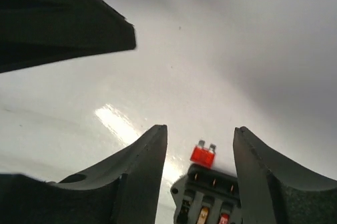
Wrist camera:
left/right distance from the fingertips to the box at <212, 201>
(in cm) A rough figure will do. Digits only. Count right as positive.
1
